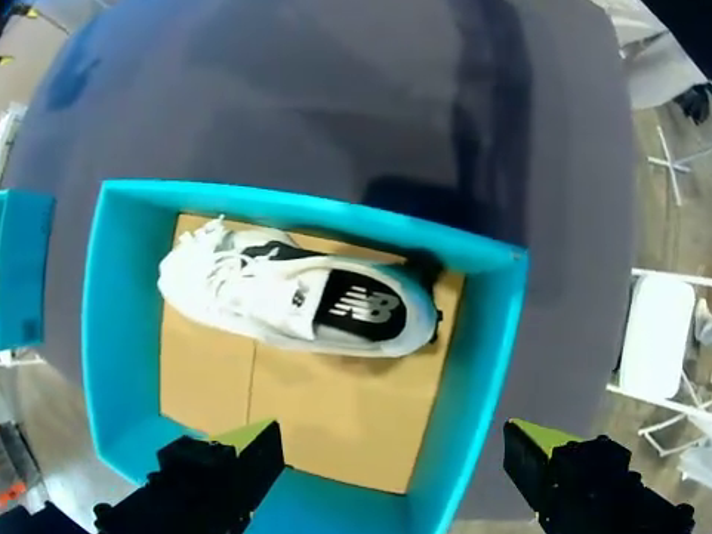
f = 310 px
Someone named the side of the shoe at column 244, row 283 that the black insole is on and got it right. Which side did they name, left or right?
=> right
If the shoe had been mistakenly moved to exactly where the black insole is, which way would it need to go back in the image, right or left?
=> left
